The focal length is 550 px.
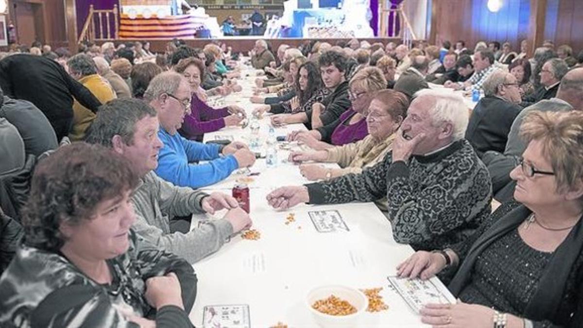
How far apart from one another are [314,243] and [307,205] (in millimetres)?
473

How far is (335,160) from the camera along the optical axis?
10.7 feet

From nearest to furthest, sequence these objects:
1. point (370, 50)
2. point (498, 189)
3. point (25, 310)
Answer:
point (25, 310) < point (498, 189) < point (370, 50)

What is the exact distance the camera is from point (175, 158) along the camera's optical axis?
2646mm

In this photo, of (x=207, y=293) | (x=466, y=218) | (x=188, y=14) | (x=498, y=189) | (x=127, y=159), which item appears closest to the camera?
(x=127, y=159)

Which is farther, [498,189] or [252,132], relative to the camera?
[252,132]

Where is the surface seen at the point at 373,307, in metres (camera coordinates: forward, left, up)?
(1.53, -0.23, -0.40)

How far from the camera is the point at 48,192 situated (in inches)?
43.6

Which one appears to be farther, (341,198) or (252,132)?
(252,132)

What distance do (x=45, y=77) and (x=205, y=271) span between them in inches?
126

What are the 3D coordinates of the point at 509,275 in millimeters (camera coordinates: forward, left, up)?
(1688, -670, -341)

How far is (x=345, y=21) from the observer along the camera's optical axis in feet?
47.5

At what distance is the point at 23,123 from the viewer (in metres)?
3.17

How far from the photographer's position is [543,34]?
10.5 m

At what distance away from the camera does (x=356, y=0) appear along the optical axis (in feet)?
49.8

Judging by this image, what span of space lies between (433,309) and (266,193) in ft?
4.10

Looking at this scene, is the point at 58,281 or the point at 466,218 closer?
the point at 58,281

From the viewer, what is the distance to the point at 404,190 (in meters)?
2.06

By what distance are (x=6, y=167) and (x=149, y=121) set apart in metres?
0.74

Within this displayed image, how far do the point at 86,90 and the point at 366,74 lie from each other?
2.32 meters

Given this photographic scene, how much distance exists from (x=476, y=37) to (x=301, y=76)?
10.1 m

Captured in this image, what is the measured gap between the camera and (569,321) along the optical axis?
156 centimetres

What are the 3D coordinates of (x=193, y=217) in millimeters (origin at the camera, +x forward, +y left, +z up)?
(2273, 405, -221)
